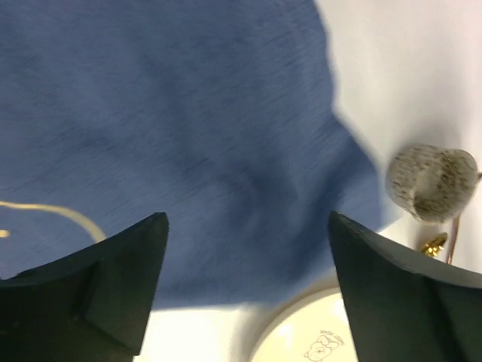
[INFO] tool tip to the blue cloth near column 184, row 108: 4.4 inches
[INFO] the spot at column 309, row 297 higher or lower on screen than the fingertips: Lower
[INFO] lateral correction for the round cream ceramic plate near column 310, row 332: Right
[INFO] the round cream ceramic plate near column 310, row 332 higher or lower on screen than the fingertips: Lower
